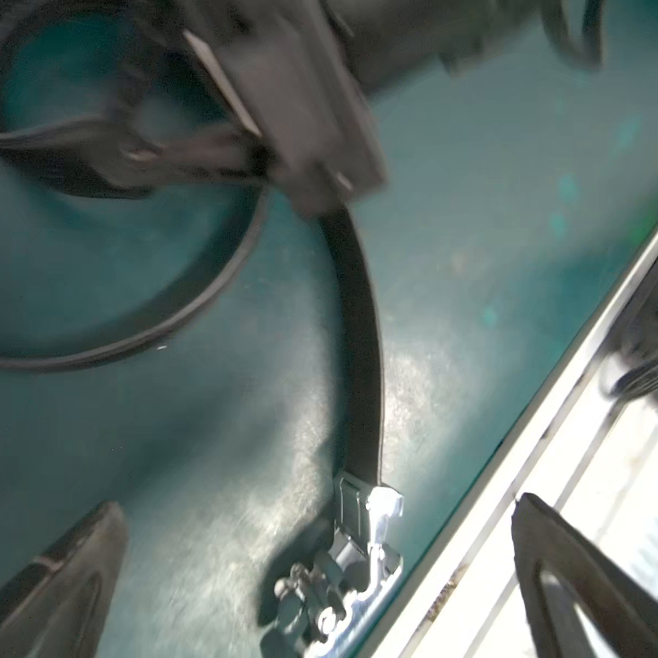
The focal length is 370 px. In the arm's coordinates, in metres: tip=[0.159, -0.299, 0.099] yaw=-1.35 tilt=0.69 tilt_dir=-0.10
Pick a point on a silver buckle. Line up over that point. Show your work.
Silver buckle: pixel (333, 597)
Where the gripper would land: (260, 466)
Error right in the image ≈ -0.001 m
Error up in the image ≈ -0.002 m
Image right, in the arm's axes = (cos(yaw), sin(yaw)) = (cos(-1.35), sin(-1.35)) = (0.219, -0.976)
Image up, in the arm's axes = (-sin(yaw), cos(yaw)) = (0.976, 0.219)
Move = error right · image right + error up · image up = -0.001 · (0.219, -0.976) + (-0.002) · (0.976, 0.219) = (-0.002, 0.001) m
Target = tip + move = (0.159, -0.299) + (-0.002, 0.001) = (0.157, -0.298) m
Distance to move = √((-0.002)² + 0.001²) = 0.002 m
Lined up already (within 0.02 m)? 0.002 < 0.02, so yes
